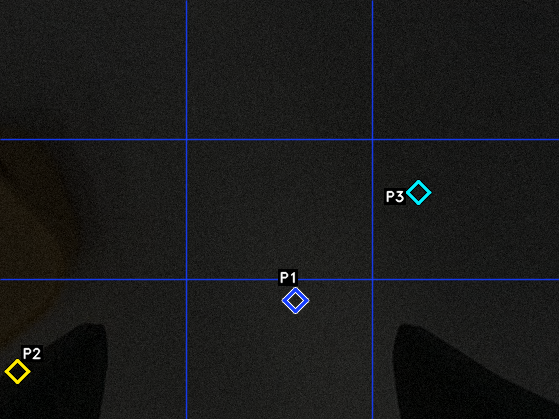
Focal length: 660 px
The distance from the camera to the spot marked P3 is 0.308 m.
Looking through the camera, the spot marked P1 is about 0.338 m away.
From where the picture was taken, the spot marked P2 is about 0.110 m away.
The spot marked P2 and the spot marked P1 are 0.235 m apart.
